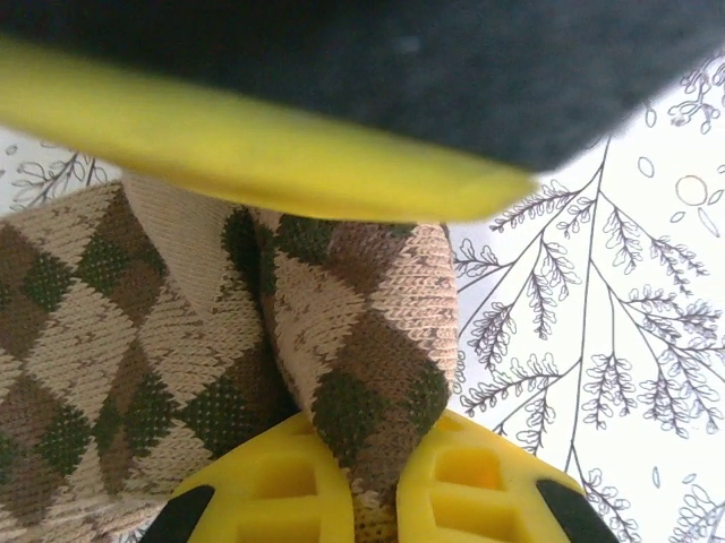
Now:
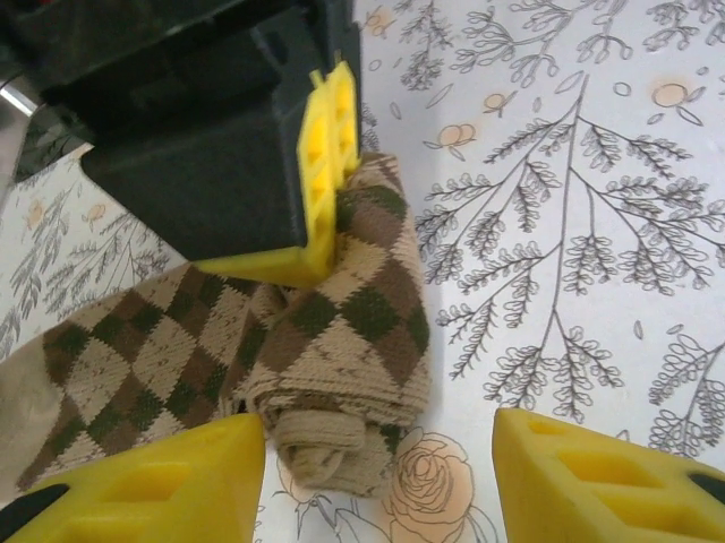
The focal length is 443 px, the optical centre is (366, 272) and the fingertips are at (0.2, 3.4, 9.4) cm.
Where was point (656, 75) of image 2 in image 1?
[679, 159]
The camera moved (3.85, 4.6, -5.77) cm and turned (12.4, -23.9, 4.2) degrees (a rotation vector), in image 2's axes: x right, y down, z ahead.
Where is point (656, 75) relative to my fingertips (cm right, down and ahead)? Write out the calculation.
Same point in image 1: (679, 159)
Lens distortion: small
With the camera's turn undone = (679, 159) rotated by (-12.4, 23.9, -4.2) degrees = (1058, 182)
Disparity in x = 1058 - 656 = 402 px
Pixels from centre = 1058 - 366 = 692 px
Depth = (focal length × move right - pixels from centre × move ahead) / disparity = (443 × 3.85 - 692 × (-5.77)) / 402 = (1705.55 - (-3992.84)) / 402 = 5698.39 / 402 = 14.2 cm
Right of the camera = (x - centre x) × depth / focal length = (656 - 366) × 14.2 / 443 = 9.3 cm
Down from the camera = (y - centre y) × depth / focal length = (75 - 272) × 14.2 / 443 = -6.3 cm
From the fingertips = (right, down, depth) - fingertips = (9.3, -6.3, 14.2) - (0.2, 3.4, 9.4) = (9.1, -9.7, 4.8) cm
Would the fingertips close on that exact spot? no
